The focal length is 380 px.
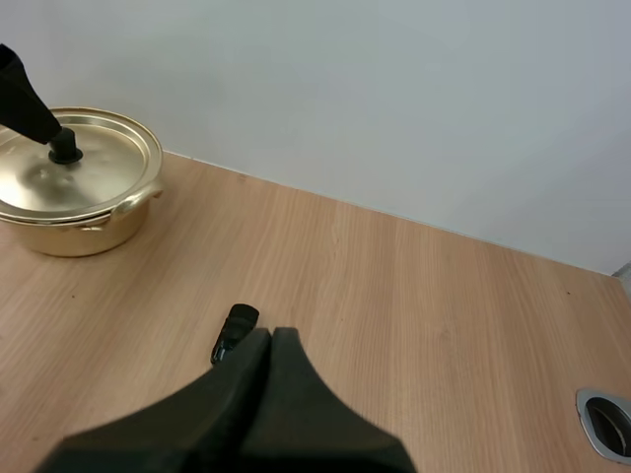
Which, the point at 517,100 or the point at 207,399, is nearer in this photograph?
the point at 207,399

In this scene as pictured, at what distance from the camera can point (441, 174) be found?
0.459 meters

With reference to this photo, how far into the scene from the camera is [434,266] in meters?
0.470

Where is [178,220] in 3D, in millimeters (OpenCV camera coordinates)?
(-158, -23, 433)

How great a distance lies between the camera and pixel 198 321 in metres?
0.357

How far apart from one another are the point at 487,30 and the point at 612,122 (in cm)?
16.5

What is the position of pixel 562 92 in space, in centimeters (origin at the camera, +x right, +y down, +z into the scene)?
(23.9, -14.5, 36.9)

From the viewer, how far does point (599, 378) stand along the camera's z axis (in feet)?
1.349

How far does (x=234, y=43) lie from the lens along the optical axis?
0.391m

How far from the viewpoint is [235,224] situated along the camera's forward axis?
44.8 centimetres

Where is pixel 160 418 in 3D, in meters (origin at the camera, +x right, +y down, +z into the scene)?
(-0.025, 0.028, 0.060)

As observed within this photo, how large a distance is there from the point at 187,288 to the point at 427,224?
0.318m

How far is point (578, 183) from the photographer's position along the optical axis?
1.430 feet

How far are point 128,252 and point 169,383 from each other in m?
0.149

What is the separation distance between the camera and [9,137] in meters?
0.362

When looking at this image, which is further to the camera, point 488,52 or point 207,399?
point 488,52

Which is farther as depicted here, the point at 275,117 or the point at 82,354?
the point at 275,117

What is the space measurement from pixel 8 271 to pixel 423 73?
1.441ft

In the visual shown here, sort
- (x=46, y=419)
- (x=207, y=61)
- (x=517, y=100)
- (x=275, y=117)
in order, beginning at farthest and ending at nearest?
(x=275, y=117)
(x=207, y=61)
(x=517, y=100)
(x=46, y=419)

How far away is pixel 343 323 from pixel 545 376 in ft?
0.727

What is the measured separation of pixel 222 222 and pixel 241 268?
69 millimetres

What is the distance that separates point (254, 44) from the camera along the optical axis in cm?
38.8

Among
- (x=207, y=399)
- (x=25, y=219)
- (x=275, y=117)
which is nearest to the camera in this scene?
(x=207, y=399)
